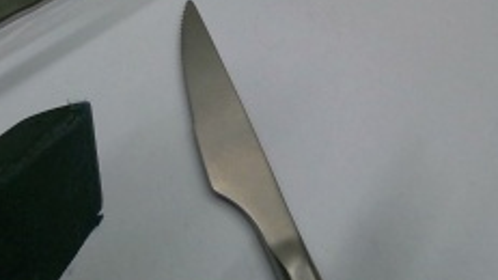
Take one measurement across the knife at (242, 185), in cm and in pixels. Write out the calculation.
Actual size ≈ 1.9 cm
Opposite edges: (221, 195), (272, 172)
Size in the image = √((272 - 221)² + (195 - 172)²) = 56 px
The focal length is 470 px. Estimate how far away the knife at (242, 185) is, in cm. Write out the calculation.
Depth = focal length × actual size / size in the image = 470 × 1.9 / 56 = 15.9 cm
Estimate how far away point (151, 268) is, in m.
0.135
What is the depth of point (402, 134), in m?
0.180
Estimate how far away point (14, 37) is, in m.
0.187
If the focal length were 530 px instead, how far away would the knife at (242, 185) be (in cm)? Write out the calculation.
Depth = focal length × actual size / size in the image = 530 × 1.9 / 56 = 18.0 cm
